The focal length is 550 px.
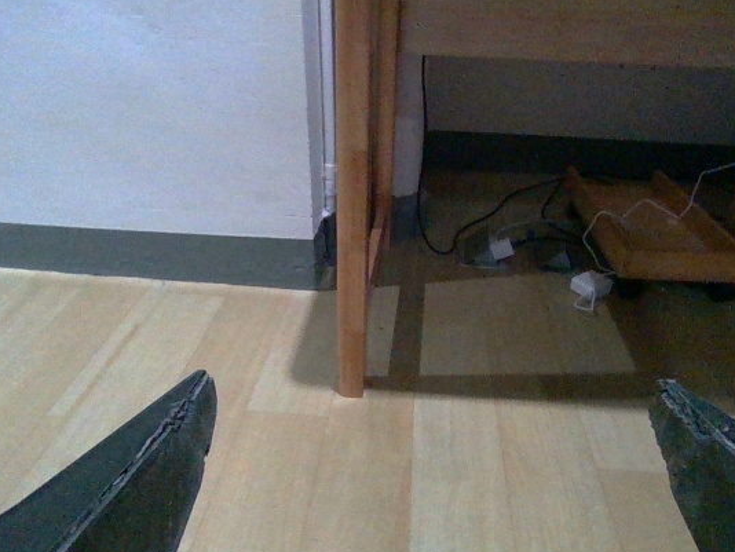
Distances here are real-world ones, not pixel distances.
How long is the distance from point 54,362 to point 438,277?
688 mm

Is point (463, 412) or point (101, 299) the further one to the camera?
point (101, 299)

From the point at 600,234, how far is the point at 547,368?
0.373 metres

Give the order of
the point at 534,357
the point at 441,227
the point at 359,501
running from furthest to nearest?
the point at 441,227 → the point at 534,357 → the point at 359,501

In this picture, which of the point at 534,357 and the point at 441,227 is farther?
the point at 441,227

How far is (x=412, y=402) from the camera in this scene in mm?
808

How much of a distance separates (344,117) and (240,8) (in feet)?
1.381

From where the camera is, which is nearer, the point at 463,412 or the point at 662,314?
the point at 463,412

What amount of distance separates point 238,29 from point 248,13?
3.2 cm

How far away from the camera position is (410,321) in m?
0.973

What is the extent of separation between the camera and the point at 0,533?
0.209 feet

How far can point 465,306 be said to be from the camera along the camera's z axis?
1.015m

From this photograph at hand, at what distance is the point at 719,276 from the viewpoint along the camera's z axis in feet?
3.264

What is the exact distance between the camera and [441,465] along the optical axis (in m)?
0.709

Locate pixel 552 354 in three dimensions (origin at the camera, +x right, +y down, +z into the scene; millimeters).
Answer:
(310, 131, 907)

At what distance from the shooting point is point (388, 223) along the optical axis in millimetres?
1158

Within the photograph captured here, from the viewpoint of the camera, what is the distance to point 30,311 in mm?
1004

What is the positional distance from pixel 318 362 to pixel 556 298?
0.479 metres

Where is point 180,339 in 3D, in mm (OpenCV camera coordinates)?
(-313, 107, 931)

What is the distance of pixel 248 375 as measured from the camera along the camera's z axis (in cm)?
85.8

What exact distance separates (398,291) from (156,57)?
0.593 m

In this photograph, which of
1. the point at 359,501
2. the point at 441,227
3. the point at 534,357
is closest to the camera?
the point at 359,501

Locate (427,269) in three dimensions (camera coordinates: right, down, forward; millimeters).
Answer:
(123, -14, 1122)
